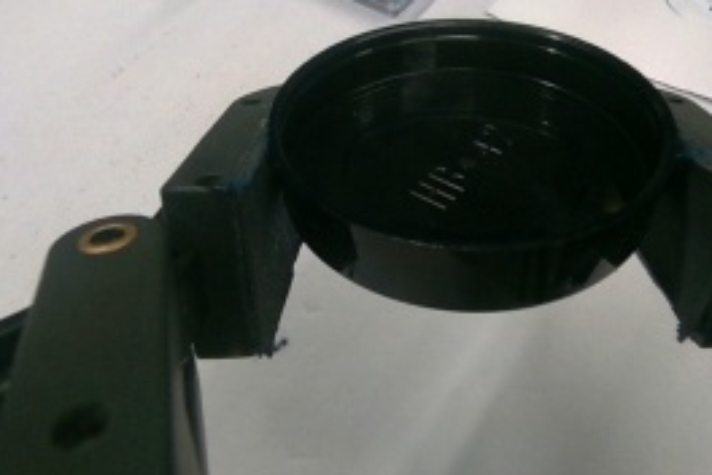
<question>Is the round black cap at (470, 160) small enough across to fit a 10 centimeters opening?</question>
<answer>yes</answer>
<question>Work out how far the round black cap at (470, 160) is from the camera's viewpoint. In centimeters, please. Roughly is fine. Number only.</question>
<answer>11</answer>
